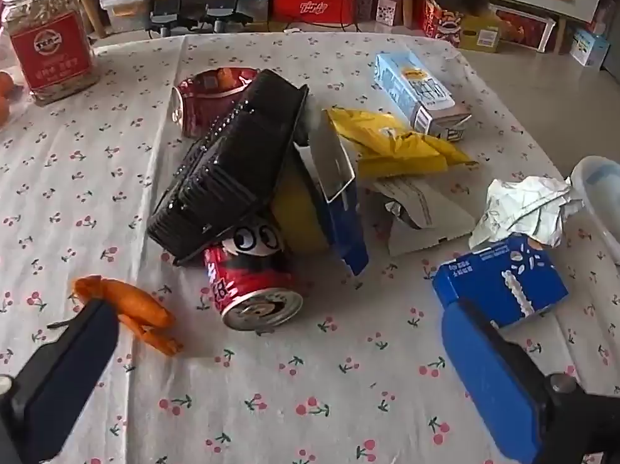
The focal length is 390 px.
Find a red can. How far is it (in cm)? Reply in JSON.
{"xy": [254, 293], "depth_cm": 19.7}
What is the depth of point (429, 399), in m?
0.197
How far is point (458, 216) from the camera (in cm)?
27.5
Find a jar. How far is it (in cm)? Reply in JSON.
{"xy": [42, 13], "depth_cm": 32.2}
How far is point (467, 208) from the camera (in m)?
0.298
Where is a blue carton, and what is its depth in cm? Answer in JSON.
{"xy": [512, 279], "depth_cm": 22.4}
